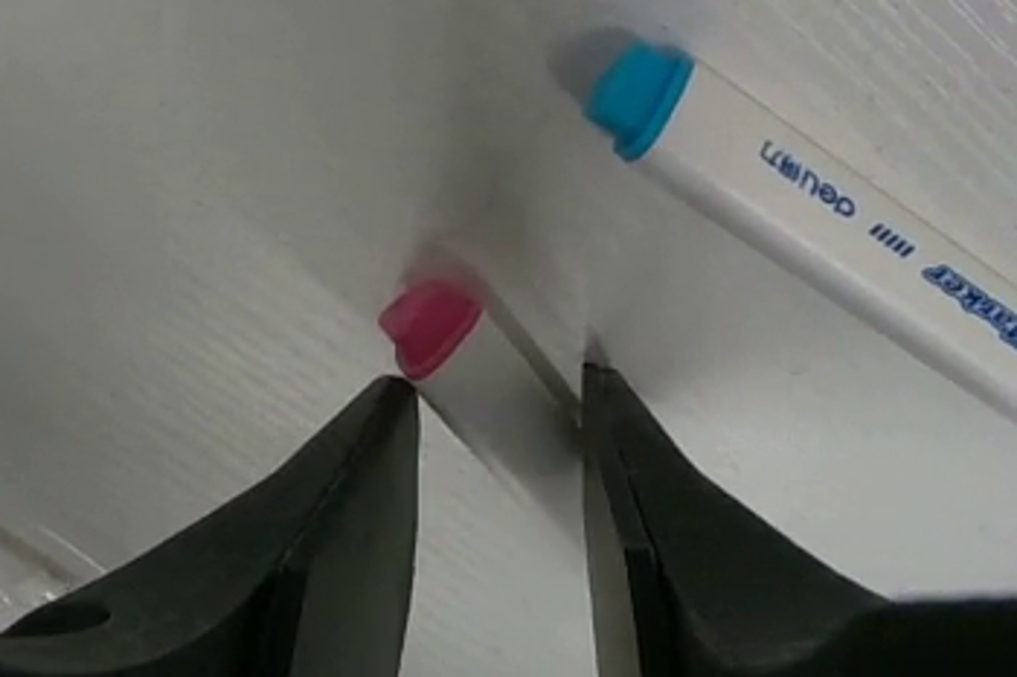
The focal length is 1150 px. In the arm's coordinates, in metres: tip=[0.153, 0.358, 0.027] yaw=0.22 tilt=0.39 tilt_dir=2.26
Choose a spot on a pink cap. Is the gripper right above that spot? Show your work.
Pink cap: pixel (434, 315)
Going straight down, the gripper lands at: (504, 384)
Offset right in the image: about -0.008 m
Offset up in the image: about 0.011 m
Image right, in the arm's axes = (cos(yaw), sin(yaw)) = (cos(0.22), sin(0.22)) = (0.976, 0.218)
Image up, in the arm's axes = (-sin(yaw), cos(yaw)) = (-0.218, 0.976)
Move = offset right * image right + offset up * image up = -0.008 * (0.976, 0.218) + 0.011 * (-0.218, 0.976) = (-0.010, 0.009) m
Target = tip + move = (0.153, 0.358) + (-0.010, 0.009) = (0.143, 0.367) m
Length of the move = sqrt((-0.010)^2 + 0.009^2) = 0.013 m
Lined up (within 0.02 m)? 0.013 < 0.02, so yes
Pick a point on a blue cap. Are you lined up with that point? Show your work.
Blue cap: pixel (634, 97)
Going straight down, the gripper lands at: (504, 384)
Offset right in the image: about 0.017 m
Offset up in the image: about 0.044 m
Image right, in the arm's axes = (cos(yaw), sin(yaw)) = (cos(0.22), sin(0.22)) = (0.976, 0.218)
Image up, in the arm's axes = (-sin(yaw), cos(yaw)) = (-0.218, 0.976)
Move = offset right * image right + offset up * image up = 0.017 * (0.976, 0.218) + 0.044 * (-0.218, 0.976) = (0.007, 0.047) m
Target = tip + move = (0.153, 0.358) + (0.007, 0.047) = (0.160, 0.405) m
Length of the move = sqrt(0.007^2 + 0.047^2) = 0.048 m
Lined up (within 0.02 m)? 0.048 >= 0.02, so no
